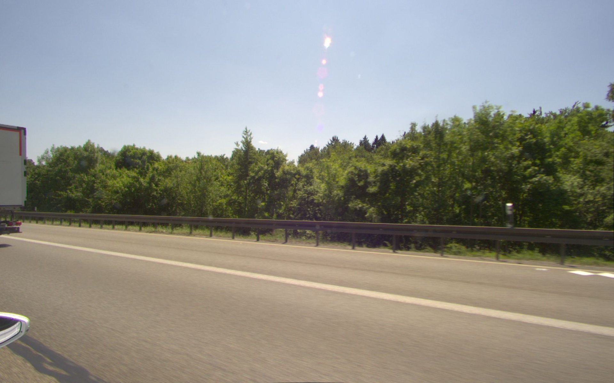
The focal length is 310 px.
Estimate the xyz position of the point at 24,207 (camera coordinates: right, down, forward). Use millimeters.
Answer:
(-9481, 323, 10505)

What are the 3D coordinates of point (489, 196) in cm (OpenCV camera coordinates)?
(867, -3, 1496)

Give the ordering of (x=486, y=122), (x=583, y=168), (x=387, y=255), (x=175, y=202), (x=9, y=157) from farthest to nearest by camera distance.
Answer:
1. (x=175, y=202)
2. (x=583, y=168)
3. (x=486, y=122)
4. (x=9, y=157)
5. (x=387, y=255)

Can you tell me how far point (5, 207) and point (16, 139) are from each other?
7.08 feet

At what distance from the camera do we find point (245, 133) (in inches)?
995

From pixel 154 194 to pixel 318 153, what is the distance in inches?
1416

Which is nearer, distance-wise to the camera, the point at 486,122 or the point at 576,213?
the point at 486,122

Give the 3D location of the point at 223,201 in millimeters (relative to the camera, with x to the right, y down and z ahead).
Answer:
(-6775, 325, 25312)

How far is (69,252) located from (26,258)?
3.42ft

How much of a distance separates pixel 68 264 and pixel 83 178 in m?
30.1

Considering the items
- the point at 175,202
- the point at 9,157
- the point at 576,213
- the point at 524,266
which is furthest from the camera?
the point at 175,202

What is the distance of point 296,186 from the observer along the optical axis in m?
21.8

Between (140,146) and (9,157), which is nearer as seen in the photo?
(9,157)

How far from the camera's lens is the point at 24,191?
10.5m

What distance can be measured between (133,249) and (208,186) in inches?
567

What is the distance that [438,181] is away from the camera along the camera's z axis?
14.8 metres

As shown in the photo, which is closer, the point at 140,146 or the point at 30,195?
the point at 30,195

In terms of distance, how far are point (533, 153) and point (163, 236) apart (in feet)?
57.7

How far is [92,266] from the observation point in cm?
709

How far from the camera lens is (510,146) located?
1490 cm

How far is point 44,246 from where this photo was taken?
33.5 feet

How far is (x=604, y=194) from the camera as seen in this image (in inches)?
508

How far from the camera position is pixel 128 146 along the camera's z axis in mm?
42120
